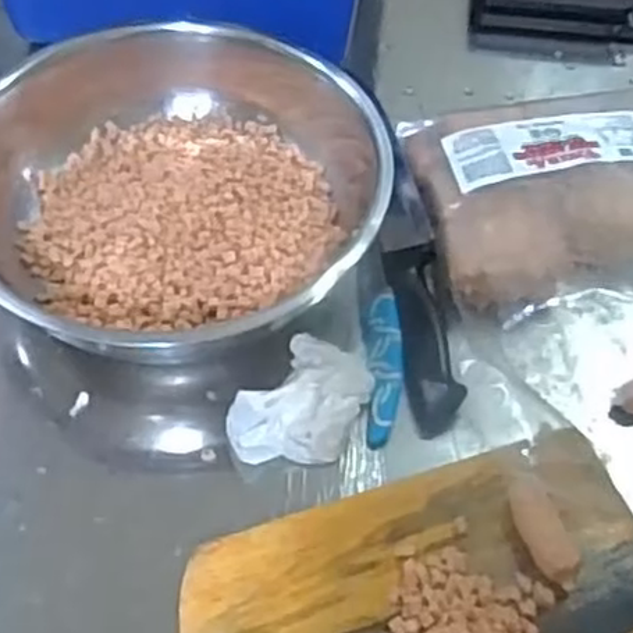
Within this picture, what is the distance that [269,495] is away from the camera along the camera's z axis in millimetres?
505

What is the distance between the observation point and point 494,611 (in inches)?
17.25

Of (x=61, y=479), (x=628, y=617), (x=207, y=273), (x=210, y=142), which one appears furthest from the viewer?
(x=210, y=142)

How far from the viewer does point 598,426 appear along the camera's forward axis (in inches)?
20.86

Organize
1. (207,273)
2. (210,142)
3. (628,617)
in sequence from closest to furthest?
(628,617)
(207,273)
(210,142)

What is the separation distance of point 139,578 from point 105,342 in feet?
0.452

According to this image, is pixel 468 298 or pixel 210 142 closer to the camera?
pixel 468 298

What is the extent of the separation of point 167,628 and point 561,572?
0.638ft

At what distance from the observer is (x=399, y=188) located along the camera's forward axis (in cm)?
60.4

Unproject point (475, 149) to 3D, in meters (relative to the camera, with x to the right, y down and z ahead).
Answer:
(0.107, -0.112, 0.599)

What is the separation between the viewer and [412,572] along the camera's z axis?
1.499 ft

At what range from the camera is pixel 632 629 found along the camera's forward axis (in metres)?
0.444

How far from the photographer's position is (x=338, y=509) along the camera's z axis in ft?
1.593

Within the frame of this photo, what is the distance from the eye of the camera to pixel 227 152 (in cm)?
60.7

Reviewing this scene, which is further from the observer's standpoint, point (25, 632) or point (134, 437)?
point (134, 437)

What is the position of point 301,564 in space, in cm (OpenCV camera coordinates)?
(-0.8, 12.5, 46.4)

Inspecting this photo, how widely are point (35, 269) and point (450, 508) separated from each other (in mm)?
295

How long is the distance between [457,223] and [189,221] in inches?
6.62

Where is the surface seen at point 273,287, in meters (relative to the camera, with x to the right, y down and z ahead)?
(-0.027, -0.018, 0.557)

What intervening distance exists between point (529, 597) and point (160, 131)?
1.279ft

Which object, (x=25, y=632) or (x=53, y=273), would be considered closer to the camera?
(x=25, y=632)

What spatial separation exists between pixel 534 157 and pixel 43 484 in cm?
36.0

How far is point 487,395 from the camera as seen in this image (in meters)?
0.515
